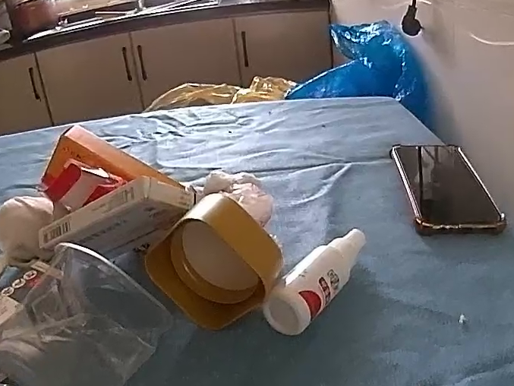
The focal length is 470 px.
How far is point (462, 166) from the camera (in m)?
0.396
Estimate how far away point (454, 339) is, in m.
0.242
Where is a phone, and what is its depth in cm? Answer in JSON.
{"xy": [448, 197], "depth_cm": 35.8}
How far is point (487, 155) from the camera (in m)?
0.567
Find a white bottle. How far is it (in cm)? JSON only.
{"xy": [322, 272], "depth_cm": 27.0}
